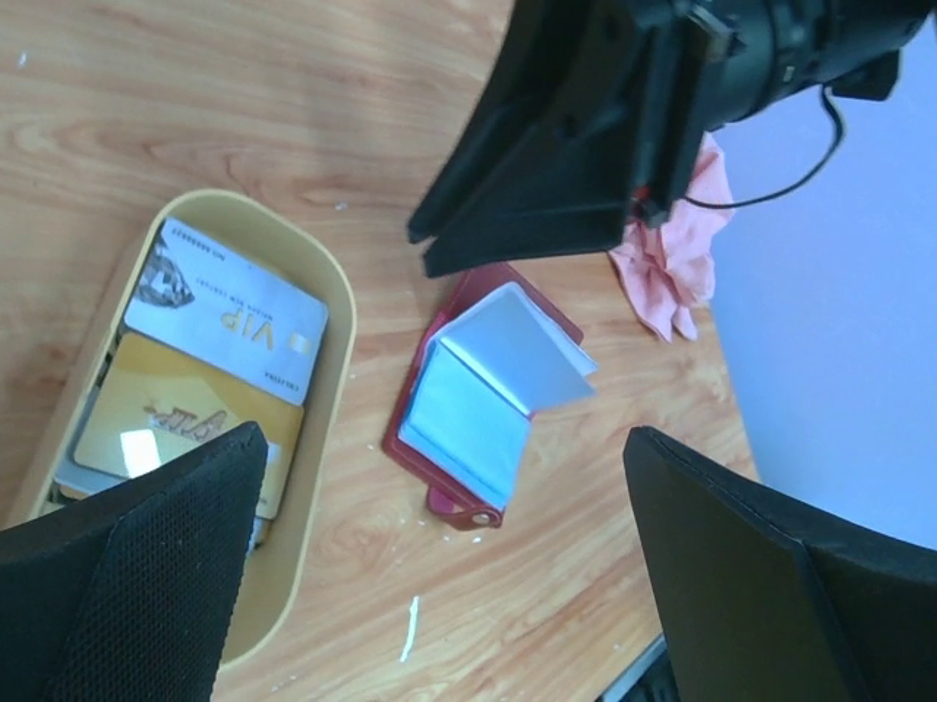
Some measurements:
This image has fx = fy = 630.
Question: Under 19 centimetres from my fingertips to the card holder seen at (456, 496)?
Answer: no

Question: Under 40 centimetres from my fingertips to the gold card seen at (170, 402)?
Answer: yes

